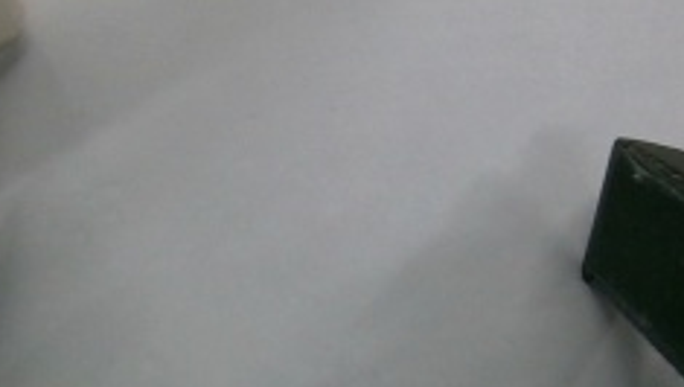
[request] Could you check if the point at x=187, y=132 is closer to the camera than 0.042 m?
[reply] no
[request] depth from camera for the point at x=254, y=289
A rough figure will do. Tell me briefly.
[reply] 0.09 m from the camera.
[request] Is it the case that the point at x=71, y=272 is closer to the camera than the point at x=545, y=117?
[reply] yes
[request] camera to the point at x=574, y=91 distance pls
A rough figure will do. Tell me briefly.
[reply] 0.12 m or so.
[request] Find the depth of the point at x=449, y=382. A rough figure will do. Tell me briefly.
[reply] 0.09 m from the camera.
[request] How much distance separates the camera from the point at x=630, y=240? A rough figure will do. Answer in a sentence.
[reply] It's 0.08 m away.
